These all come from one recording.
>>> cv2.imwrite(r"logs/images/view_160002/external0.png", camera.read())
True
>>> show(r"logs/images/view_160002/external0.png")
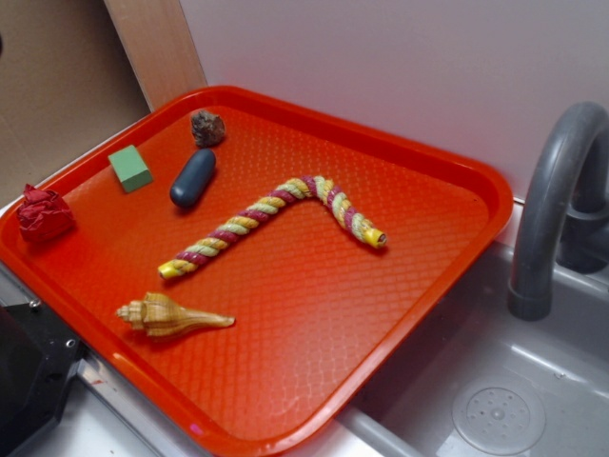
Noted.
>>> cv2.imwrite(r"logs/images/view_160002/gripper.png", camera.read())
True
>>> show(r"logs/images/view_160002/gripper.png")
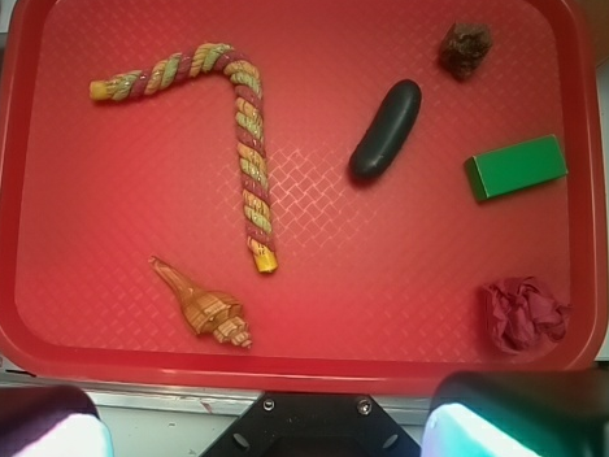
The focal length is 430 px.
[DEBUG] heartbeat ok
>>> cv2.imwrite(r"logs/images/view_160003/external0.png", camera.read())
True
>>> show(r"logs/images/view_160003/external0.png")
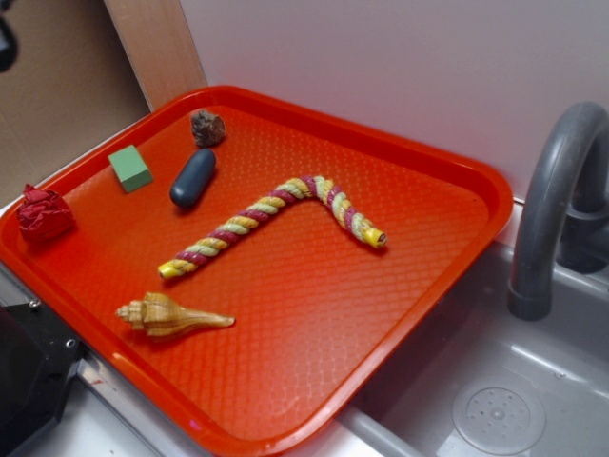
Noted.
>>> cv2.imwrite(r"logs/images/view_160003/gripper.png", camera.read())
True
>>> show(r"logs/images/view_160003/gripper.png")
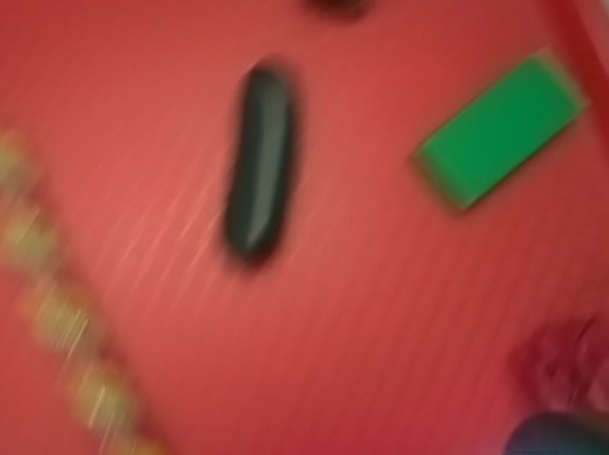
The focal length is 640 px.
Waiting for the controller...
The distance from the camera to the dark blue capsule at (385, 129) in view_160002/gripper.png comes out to 29.7 centimetres.
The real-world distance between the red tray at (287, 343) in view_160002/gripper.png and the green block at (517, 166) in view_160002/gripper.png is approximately 19.6 centimetres.
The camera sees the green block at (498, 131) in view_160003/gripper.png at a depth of 25.2 centimetres.
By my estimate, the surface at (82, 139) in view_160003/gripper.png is 24.8 centimetres from the camera.
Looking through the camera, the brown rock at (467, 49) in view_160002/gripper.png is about 29.7 centimetres away.
